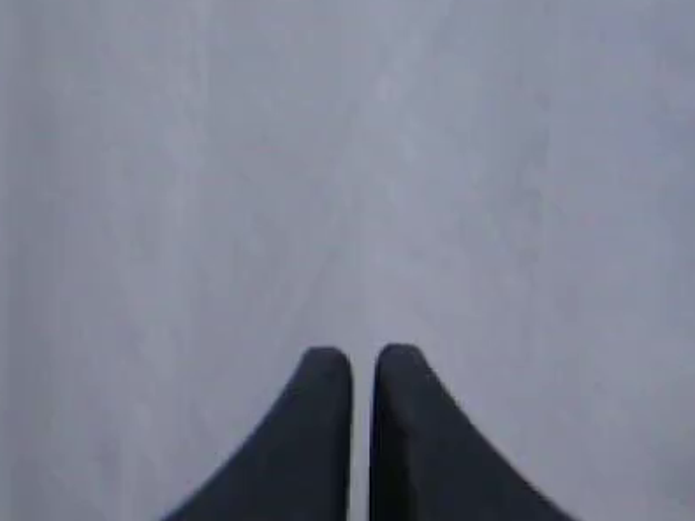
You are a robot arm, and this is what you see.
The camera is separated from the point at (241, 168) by 72.3cm.
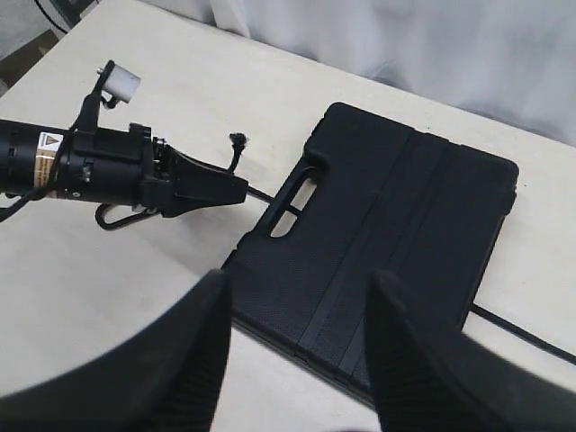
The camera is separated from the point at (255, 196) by 52.8cm.
